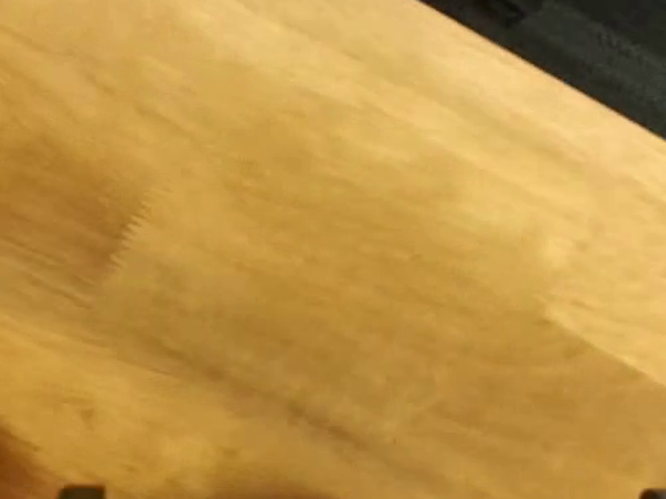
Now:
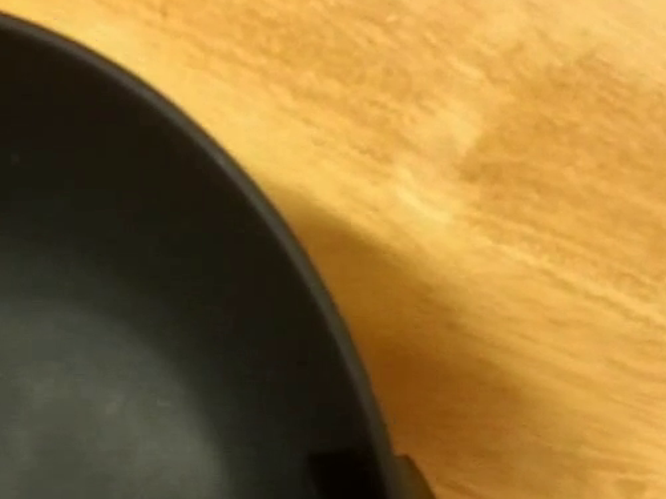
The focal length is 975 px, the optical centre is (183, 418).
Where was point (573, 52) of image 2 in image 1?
[33, 131]
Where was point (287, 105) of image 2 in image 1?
out of view
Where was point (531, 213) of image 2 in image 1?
[14, 235]
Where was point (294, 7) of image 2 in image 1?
out of view
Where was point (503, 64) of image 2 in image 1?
out of view
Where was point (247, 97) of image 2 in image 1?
out of view
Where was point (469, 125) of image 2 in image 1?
out of view
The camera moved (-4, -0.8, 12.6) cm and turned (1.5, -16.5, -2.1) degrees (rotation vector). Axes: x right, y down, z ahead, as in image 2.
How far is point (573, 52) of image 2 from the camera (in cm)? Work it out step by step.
Same point in image 1: (33, 131)
Lens distortion: small
Without the rotation = (33, 131) rotated by (-1.5, 16.5, 2.1) degrees = (326, 159)
Parallax in x = 326 - 573 = -247 px
Pixels from centre = 326 - 183 = 143 px
Depth = (focal length * move right - pixels from centre * move ahead) / parallax = (975 * (-4) - 143 * 12.6) / (-247) = (-3900 - 1801.8) / (-247) = -5701.8 / (-247) = 23.1 cm
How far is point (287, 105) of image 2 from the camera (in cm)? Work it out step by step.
Same point in image 1: out of view, so can't triangulate
Depth ~ 25.3 cm
